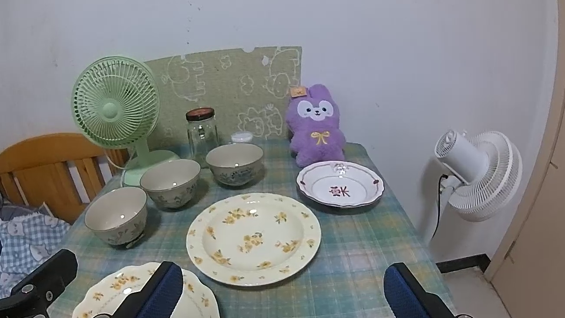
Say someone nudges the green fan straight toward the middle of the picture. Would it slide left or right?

right

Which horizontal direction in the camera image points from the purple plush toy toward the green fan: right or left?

left

